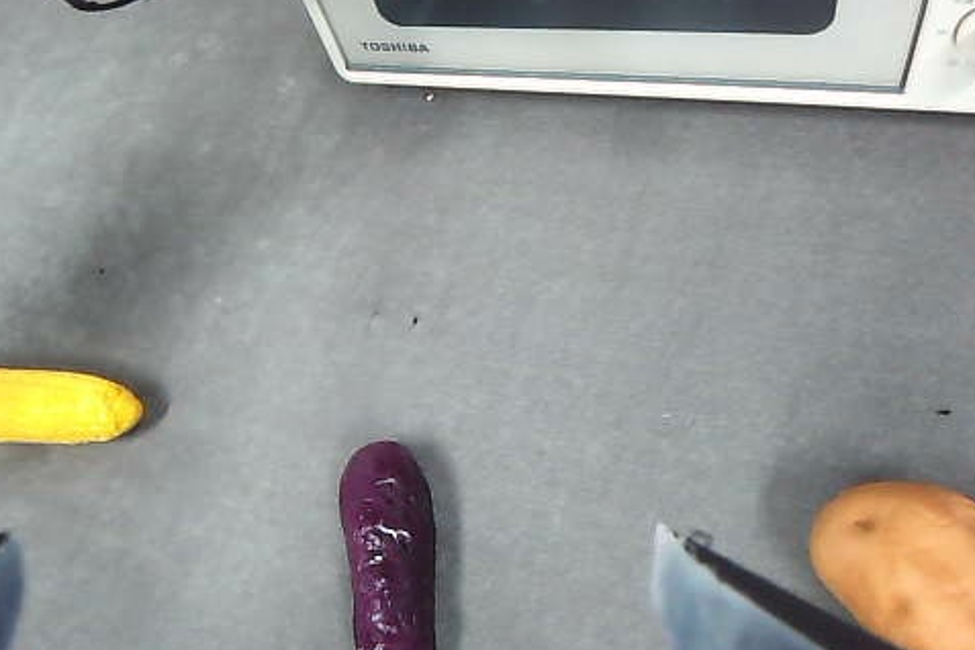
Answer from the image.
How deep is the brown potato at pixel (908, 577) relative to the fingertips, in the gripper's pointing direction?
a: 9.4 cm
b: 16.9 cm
b
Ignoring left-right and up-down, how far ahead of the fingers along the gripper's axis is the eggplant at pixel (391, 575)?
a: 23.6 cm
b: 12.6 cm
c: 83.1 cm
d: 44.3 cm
a
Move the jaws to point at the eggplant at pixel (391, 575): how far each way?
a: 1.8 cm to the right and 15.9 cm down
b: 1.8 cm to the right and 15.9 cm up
a
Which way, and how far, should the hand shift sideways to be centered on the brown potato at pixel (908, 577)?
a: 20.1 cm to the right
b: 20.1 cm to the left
a
